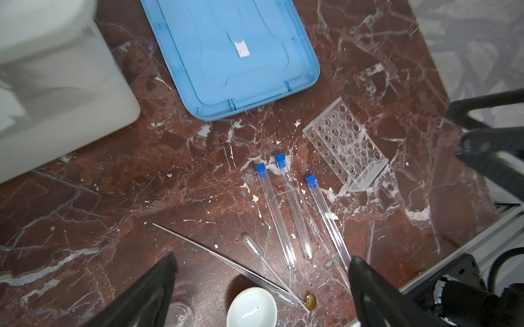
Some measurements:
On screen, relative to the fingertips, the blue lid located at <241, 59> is higher.
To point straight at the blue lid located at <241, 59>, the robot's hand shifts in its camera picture up.
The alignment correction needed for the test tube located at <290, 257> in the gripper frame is 0.047 m to the right and 0.159 m down.
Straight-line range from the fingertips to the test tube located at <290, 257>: 0.211 m.
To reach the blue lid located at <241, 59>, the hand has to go left.
